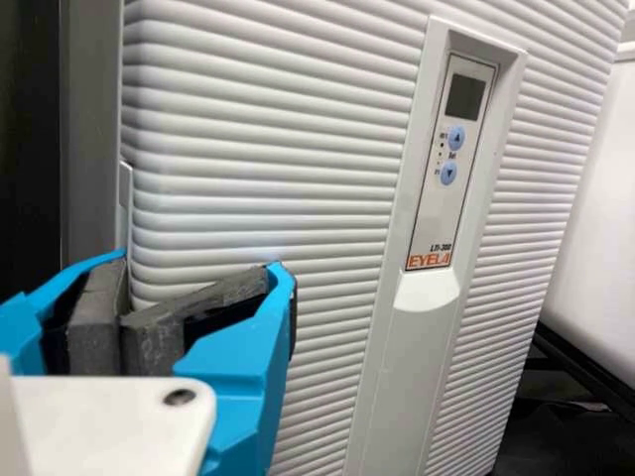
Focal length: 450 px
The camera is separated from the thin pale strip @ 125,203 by 17.0 cm.
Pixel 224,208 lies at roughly 17.7 cm from the camera.
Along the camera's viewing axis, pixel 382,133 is 20.8 cm out.
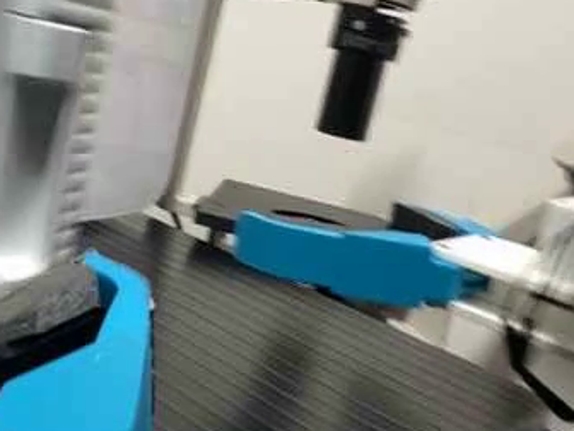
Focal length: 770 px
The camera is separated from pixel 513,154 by 75.1 cm.
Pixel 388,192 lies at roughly 82.6 cm from the camera.
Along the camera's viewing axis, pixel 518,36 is 73.5 cm out.
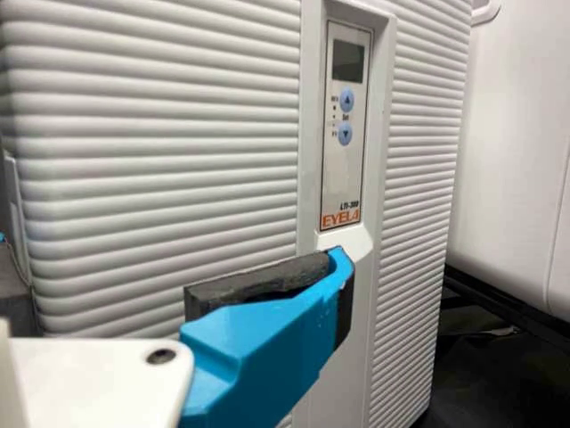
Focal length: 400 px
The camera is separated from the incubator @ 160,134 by 16.0 cm.
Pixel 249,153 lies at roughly 19.0 cm from the camera.
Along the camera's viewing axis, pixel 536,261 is 31.3 cm out.
